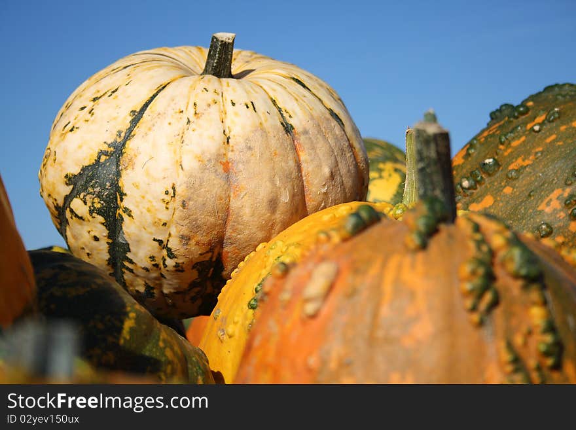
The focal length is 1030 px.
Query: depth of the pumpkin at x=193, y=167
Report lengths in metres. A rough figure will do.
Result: Around 0.48 m
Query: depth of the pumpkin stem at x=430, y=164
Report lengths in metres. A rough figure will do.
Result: Around 0.34 m
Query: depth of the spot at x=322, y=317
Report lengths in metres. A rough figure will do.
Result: Around 0.32 m
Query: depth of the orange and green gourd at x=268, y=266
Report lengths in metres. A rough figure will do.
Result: Around 0.44 m
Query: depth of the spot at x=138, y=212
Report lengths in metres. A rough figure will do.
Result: Around 0.49 m
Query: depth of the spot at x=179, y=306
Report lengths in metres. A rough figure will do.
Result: Around 0.52 m
